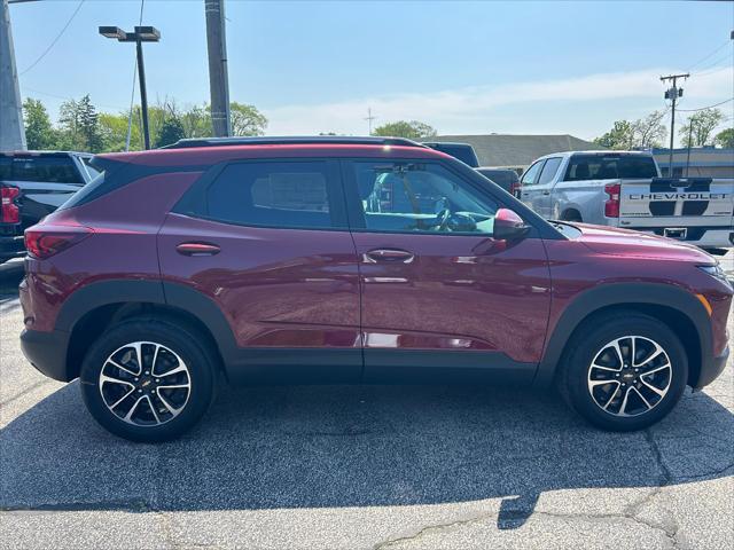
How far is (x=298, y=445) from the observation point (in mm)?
3348

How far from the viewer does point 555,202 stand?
31.0 ft

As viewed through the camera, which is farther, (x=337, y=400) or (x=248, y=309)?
(x=337, y=400)

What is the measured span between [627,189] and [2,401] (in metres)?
7.40

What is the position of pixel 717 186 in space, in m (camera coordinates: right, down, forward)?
(4.85, -1.23, 7.52)

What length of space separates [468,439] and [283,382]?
122 centimetres

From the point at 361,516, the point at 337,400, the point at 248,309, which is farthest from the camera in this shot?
the point at 337,400

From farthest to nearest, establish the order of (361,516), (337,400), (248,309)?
1. (337,400)
2. (248,309)
3. (361,516)

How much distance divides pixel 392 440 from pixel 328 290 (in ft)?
3.39

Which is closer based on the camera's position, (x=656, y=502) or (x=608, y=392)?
(x=656, y=502)

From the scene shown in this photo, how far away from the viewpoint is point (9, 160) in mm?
8336

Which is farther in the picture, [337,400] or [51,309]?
[337,400]

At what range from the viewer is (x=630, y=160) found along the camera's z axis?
9891 millimetres

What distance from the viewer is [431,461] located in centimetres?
316

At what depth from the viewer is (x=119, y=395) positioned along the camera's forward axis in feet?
10.9

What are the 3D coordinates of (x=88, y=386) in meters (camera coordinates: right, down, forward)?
(-1.68, 0.68, 3.28)

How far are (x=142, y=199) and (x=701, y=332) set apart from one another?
11.6ft

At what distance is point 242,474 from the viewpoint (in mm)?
3027

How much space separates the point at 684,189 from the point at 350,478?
665 cm

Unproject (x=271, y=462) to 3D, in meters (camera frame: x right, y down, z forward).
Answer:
(-0.56, 1.09, 3.15)

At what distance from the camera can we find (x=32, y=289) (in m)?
3.29

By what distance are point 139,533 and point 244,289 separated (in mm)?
1352

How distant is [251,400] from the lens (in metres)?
4.02
